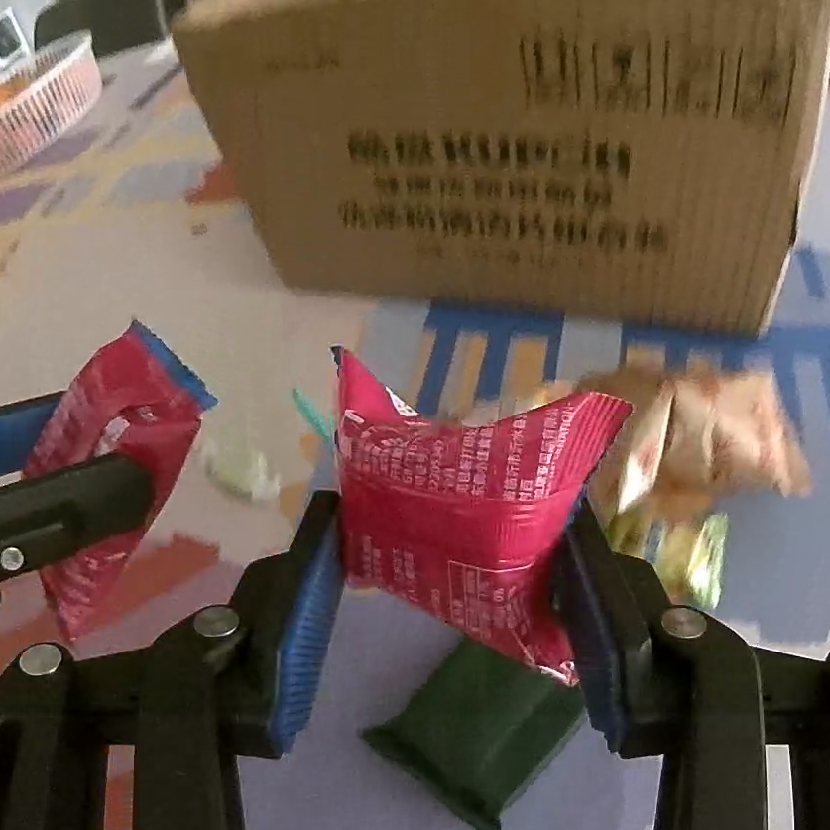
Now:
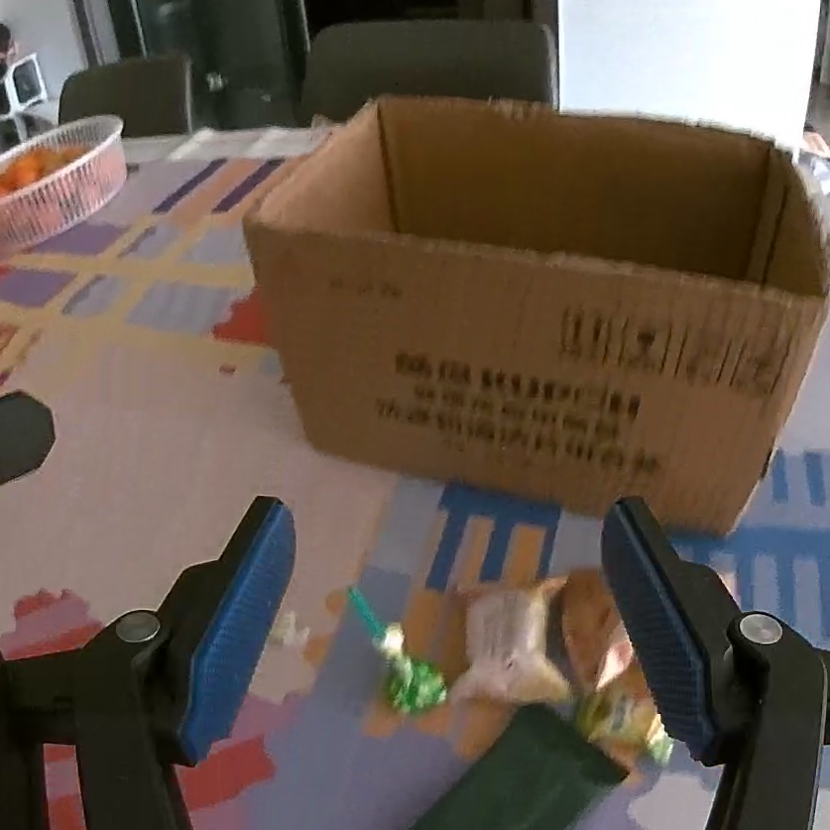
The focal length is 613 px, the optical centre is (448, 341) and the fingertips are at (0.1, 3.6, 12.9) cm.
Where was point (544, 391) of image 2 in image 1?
[517, 152]
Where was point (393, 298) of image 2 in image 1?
[332, 68]
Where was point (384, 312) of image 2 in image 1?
[326, 89]
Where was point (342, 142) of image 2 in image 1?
out of view
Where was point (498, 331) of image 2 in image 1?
[452, 83]
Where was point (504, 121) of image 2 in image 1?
out of view
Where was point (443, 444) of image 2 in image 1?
[418, 249]
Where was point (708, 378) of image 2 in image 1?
[705, 105]
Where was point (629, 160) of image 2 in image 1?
out of view
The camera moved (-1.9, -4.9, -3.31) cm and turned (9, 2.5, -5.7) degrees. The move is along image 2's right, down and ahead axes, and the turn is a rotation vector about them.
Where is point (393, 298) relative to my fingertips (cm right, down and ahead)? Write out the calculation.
Same point in image 1: (332, 68)
Lens distortion: too large to triangulate
Estimated depth ≈ 23.4 cm
Right of the camera = (x - centre x) × depth / focal length = (393 - 448) × 23.4 / 613 = -2.1 cm
Down from the camera = (y - centre y) × depth / focal length = (298 - 341) × 23.4 / 613 = -1.6 cm
From the fingertips = (right, down, depth) - fingertips = (-2.1, -1.6, 23.4) - (0.1, 3.6, 12.9) = (-2.2, -5.2, 10.5) cm
Between the fingers? no
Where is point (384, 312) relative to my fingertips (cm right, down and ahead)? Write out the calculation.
Same point in image 1: (326, 89)
Lens distortion: too large to triangulate
Estimated depth ≈ 24.1 cm
Right of the camera = (x - centre x) × depth / focal length = (384 - 448) × 24.1 / 613 = -2.5 cm
Down from the camera = (y - centre y) × depth / focal length = (312 - 341) × 24.1 / 613 = -1.1 cm
From the fingertips = (right, down, depth) - fingertips = (-2.5, -1.1, 24.1) - (0.1, 3.6, 12.9) = (-2.6, -4.7, 11.2) cm
Between the fingers? no
